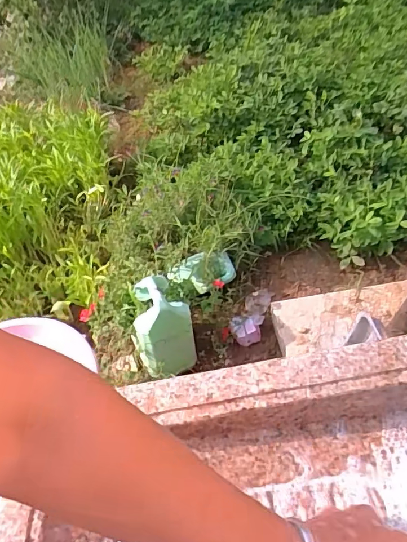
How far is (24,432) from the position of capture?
225mm

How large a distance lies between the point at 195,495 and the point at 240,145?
195.5 cm

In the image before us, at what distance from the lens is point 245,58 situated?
255.0cm

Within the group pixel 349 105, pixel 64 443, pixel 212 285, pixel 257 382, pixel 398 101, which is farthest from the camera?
pixel 349 105

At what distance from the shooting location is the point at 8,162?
2.049m

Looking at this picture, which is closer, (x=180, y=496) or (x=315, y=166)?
(x=180, y=496)

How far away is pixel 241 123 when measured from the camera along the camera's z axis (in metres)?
2.170

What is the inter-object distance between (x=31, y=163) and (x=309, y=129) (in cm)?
131.6

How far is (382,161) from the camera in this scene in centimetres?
175.3

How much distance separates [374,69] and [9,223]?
2.153 metres

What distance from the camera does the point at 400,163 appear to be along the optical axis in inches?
67.72

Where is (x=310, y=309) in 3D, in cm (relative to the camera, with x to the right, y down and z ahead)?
(33.6, 12.2, 134.9)

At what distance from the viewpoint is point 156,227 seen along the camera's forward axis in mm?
1506

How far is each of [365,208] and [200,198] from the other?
23.02 inches

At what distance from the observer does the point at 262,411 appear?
16.89 inches

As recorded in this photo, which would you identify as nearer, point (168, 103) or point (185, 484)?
point (185, 484)

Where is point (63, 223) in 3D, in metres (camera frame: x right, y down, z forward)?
(-0.597, -0.203, 1.826)

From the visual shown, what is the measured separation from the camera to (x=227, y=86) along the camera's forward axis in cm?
243.1

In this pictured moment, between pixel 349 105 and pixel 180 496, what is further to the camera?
pixel 349 105

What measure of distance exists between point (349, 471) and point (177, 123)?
2072mm

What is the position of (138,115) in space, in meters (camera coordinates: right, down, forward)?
(-0.375, -0.897, 2.465)

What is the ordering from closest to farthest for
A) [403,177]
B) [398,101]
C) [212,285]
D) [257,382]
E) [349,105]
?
[257,382], [212,285], [403,177], [398,101], [349,105]

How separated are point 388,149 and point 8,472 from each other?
72.58 inches
